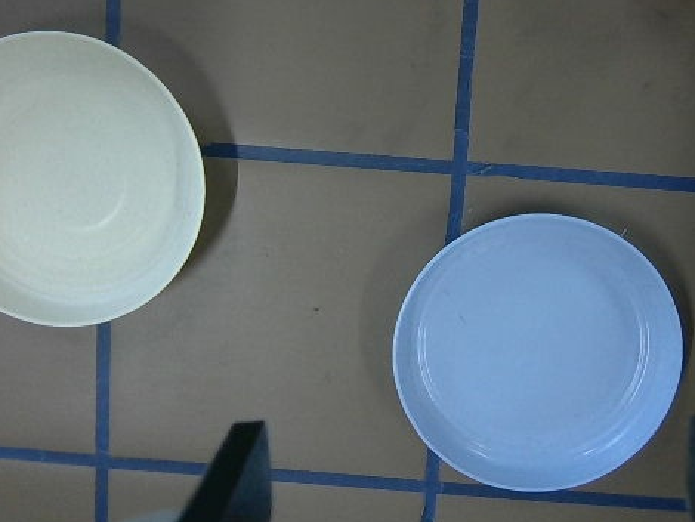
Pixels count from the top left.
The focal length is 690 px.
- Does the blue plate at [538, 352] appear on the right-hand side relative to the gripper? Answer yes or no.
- yes
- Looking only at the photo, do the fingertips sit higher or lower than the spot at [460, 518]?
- higher
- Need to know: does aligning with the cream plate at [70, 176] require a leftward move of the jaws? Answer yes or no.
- yes
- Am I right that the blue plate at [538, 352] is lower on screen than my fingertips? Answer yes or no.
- no
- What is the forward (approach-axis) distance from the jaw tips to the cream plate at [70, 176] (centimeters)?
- 32.2 cm
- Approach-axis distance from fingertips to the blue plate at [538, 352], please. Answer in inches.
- 12.8 in
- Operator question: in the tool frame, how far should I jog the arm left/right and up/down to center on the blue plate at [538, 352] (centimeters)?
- 7.0 cm to the right; 9.8 cm down
